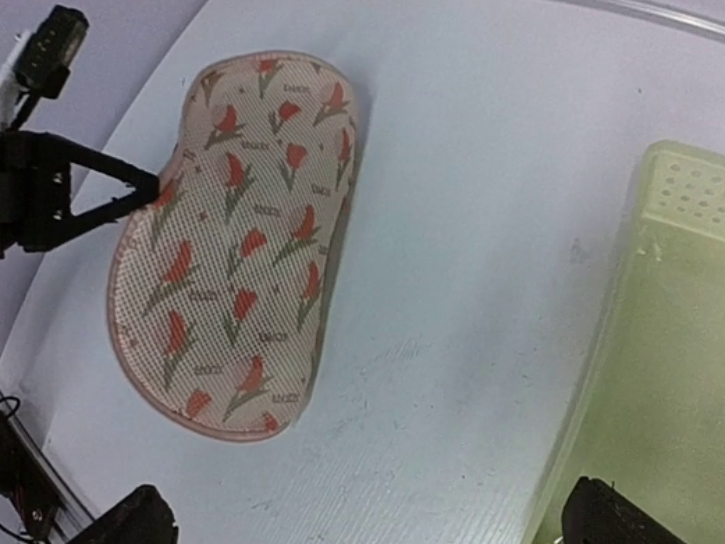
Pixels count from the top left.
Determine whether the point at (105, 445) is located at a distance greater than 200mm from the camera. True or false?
True
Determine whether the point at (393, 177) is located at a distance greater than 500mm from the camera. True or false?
False
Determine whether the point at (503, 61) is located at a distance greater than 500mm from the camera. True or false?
False
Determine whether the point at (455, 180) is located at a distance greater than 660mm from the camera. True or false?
False
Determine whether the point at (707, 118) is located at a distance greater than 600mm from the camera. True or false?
False
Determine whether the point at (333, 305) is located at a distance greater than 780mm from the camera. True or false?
False
